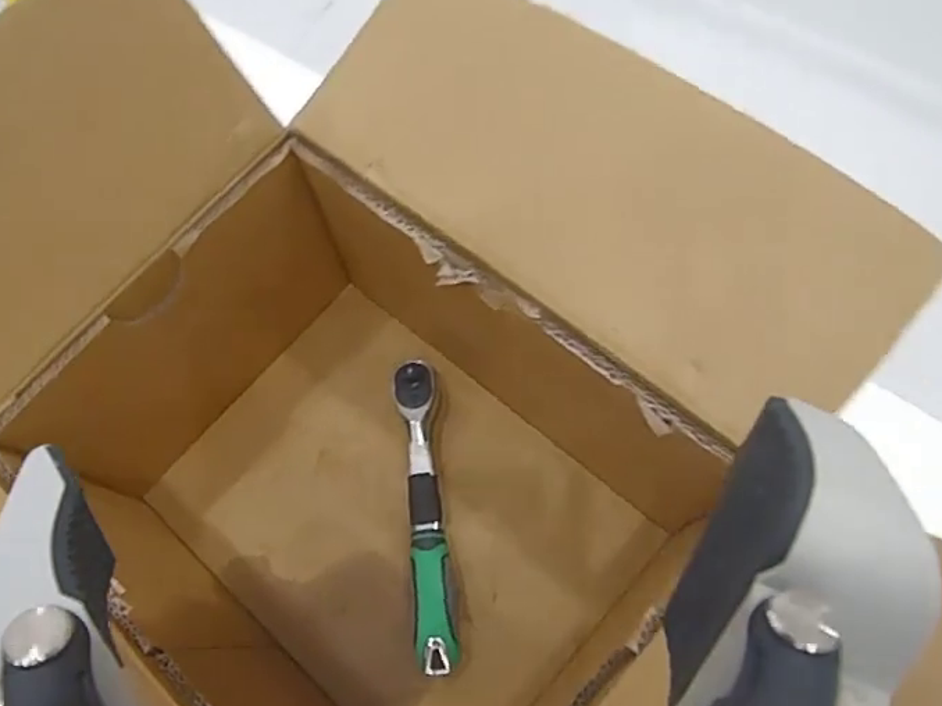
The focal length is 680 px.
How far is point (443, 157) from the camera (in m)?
0.34
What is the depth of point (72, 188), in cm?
33.0
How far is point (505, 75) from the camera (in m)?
0.34
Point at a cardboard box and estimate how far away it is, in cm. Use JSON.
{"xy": [81, 236], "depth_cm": 33.8}
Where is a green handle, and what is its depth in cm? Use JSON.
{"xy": [432, 588], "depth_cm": 40.4}
